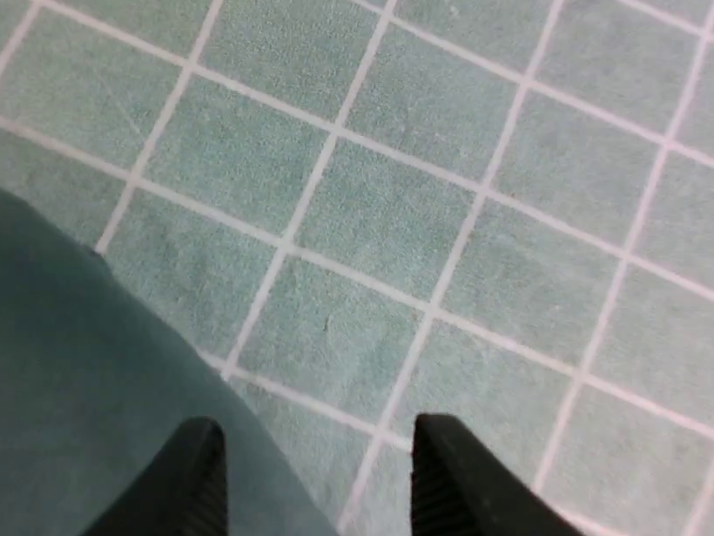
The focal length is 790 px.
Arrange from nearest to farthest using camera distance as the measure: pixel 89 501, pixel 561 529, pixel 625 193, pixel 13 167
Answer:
1. pixel 561 529
2. pixel 89 501
3. pixel 13 167
4. pixel 625 193

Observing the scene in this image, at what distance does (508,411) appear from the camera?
0.775 ft

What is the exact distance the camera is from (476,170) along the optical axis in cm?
24.4

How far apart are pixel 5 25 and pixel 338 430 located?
15.3 cm

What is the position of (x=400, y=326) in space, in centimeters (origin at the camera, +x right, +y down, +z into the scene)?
(1.3, 1.7, 23.4)

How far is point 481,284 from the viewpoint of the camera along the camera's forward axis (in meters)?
0.24

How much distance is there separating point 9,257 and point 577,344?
0.17 m

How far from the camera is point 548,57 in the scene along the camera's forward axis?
25.2 cm

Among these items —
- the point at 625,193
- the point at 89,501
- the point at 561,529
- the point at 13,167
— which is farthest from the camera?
the point at 625,193

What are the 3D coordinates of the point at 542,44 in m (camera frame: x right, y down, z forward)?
(0.058, -0.070, 0.253)

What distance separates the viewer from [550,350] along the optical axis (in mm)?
240

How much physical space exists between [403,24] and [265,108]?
2.00 inches

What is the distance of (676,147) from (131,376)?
0.586 feet

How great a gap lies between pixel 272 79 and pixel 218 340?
80 millimetres

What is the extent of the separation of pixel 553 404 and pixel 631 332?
0.108 feet

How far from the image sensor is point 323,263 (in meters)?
0.23

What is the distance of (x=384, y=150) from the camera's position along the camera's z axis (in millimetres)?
241

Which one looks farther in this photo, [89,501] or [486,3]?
[486,3]

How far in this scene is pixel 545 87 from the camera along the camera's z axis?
0.823ft

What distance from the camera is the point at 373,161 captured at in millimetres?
240

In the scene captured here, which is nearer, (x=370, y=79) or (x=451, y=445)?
(x=451, y=445)

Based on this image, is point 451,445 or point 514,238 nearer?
point 451,445

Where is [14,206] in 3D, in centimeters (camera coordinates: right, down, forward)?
(-9.6, -1.7, 21.5)
